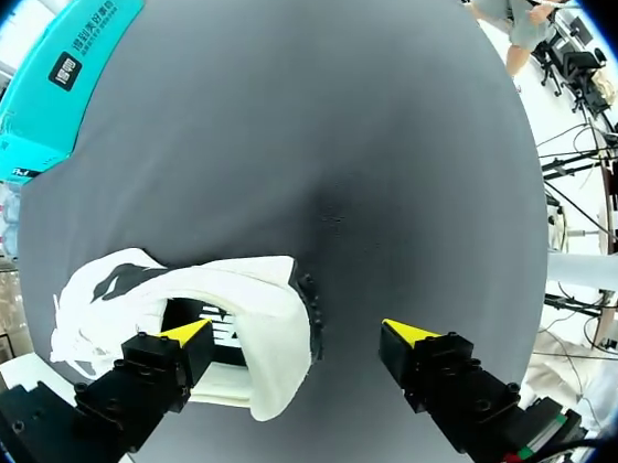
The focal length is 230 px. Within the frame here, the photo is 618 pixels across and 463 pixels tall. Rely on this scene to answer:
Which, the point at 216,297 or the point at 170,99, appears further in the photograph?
the point at 170,99

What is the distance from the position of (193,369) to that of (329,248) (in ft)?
0.450

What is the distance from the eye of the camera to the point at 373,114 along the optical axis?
0.194 meters

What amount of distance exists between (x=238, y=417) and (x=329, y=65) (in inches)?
15.04

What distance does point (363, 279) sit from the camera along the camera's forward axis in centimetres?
18.7

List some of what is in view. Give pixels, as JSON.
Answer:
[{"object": "shoe", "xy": [228, 313]}]

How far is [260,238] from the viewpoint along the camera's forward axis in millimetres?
189

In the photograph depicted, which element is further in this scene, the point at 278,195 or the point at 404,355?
the point at 278,195

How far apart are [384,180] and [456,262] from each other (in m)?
0.104

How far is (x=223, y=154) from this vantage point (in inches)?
7.56

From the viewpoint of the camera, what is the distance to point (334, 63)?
19.7 cm

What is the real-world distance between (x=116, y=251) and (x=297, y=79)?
261 mm

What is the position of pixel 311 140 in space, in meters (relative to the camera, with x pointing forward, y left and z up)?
(0.193, -0.003, 0.079)

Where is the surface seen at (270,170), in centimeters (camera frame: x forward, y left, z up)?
(19.1, 3.2, 5.2)

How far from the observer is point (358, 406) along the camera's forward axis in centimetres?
18.2

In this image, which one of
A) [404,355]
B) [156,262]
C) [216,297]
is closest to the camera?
[404,355]

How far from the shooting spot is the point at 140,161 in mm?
192

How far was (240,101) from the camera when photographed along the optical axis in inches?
7.66
